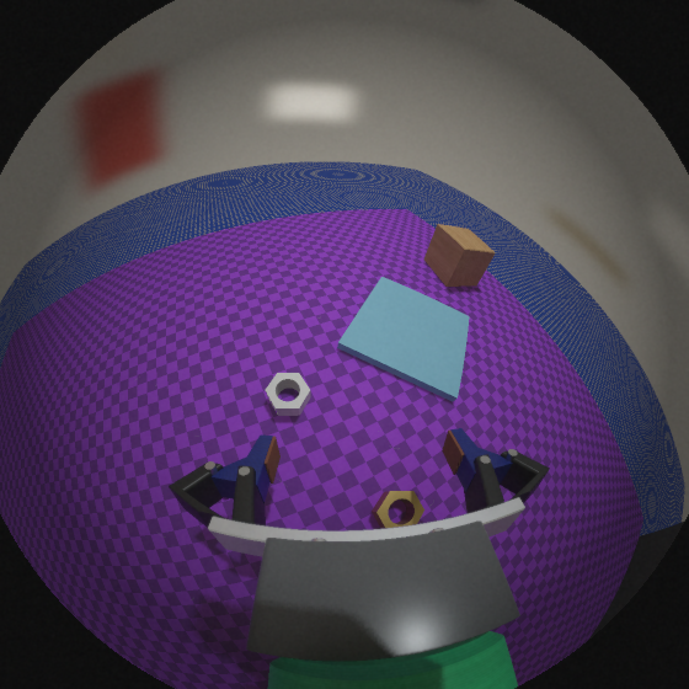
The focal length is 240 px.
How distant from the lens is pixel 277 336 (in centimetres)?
19.0

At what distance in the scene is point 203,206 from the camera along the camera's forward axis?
1.925 meters

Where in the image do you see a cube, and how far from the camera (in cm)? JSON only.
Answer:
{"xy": [458, 256], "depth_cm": 23.3}

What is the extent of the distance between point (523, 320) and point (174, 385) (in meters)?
0.392

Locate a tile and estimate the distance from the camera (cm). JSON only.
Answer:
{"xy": [410, 337], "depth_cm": 19.8}

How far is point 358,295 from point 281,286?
78 millimetres

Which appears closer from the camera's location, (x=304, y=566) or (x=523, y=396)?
(x=304, y=566)

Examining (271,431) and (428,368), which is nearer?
(271,431)

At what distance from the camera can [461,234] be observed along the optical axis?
24.6 centimetres

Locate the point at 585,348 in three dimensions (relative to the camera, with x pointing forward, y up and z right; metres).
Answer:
(1.386, -0.039, 2.195)

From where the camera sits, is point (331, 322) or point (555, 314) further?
point (555, 314)

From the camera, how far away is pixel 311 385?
0.168 metres

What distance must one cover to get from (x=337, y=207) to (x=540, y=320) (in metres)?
2.084

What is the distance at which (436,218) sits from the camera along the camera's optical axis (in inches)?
90.39

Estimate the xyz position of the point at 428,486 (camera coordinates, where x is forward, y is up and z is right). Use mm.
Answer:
(132, -94, 56)

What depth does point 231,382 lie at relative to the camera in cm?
16.0

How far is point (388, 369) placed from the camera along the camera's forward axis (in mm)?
182

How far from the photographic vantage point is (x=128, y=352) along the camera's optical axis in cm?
15.7

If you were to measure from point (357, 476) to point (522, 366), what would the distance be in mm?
207

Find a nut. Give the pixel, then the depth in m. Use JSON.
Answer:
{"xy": [411, 508], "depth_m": 0.115}
